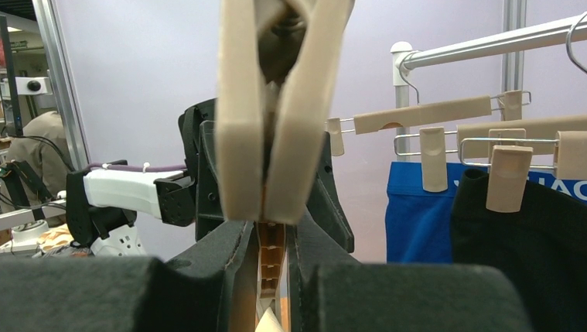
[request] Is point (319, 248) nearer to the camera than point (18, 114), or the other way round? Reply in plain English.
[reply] Going with point (319, 248).
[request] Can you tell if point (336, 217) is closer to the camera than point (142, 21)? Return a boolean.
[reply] true
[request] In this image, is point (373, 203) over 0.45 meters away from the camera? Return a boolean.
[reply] true
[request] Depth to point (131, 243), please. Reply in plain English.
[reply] 0.546 meters, roughly.
